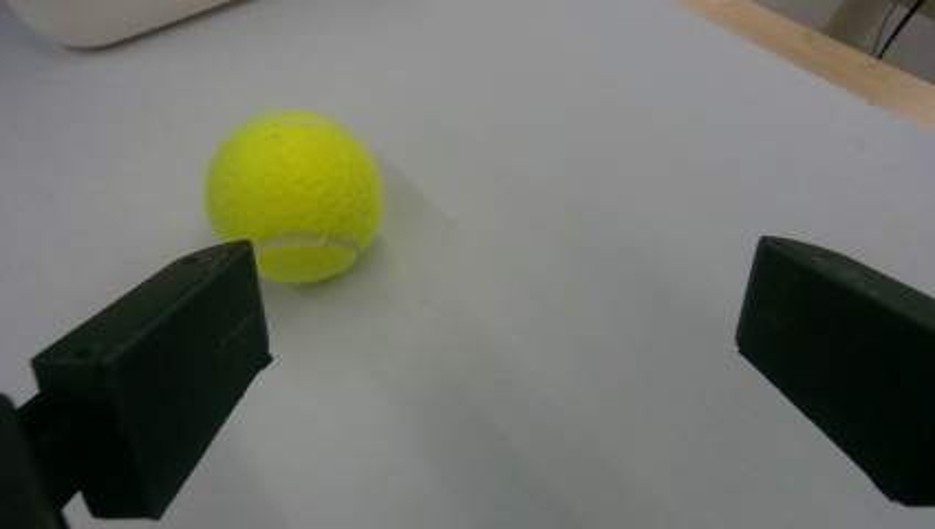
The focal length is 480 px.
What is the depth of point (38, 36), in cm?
29.6
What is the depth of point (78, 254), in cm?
20.9
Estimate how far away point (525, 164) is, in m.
0.252
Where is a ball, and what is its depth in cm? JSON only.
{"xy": [294, 197], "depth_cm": 16.2}
